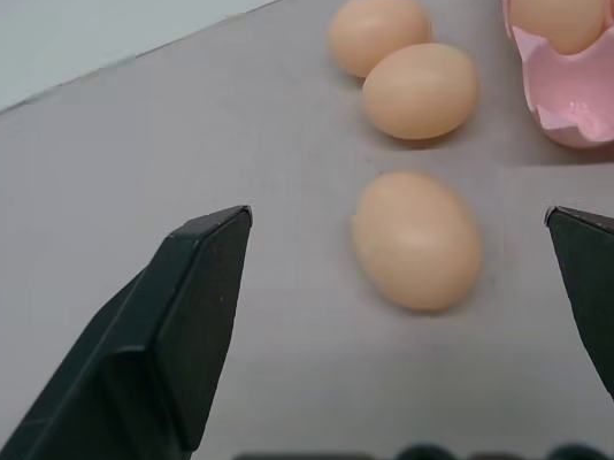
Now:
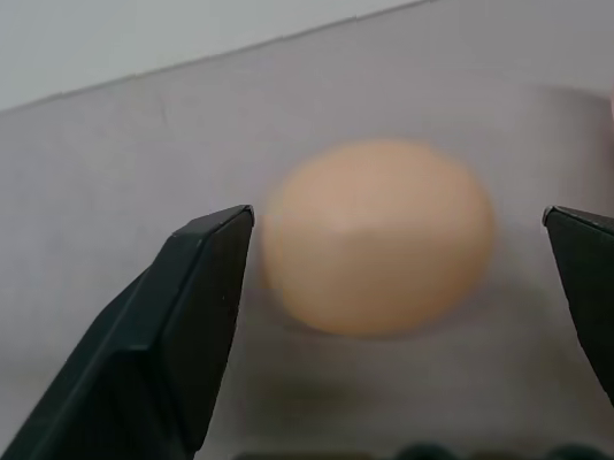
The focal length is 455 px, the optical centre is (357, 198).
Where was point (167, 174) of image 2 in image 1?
[279, 40]
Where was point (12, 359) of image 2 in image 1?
[233, 103]
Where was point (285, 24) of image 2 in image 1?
out of view
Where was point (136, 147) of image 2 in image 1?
[262, 33]
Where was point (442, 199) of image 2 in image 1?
[397, 4]
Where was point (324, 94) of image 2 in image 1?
[349, 0]
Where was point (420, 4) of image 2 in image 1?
out of view
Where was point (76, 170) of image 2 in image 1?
[238, 44]
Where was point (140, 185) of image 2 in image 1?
[268, 46]
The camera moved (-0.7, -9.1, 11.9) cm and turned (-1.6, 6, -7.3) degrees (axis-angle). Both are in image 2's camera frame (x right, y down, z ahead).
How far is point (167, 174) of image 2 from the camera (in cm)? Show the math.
Same point in image 1: (279, 40)
Lens distortion: small
Corrected for the turn = (279, 40) rotated by (1.6, -6, 7.3) degrees = (250, 10)
Shift in y = 10 - 174 = -164 px
Pixels from centre = 10 - 198 = -188 px
Depth = (focal length * move down - pixels from centre * move ahead) / shift = (455 * (-9.1) - (-188) * 11.9) / (-164) = (-4140.5 - (-2237.2)) / (-164) = -1903.3 / (-164) = 11.6 cm
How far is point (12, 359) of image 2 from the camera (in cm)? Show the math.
Same point in image 1: (233, 103)
Lens distortion: too large to triangulate
Depth by eye ≈ 8.7 cm
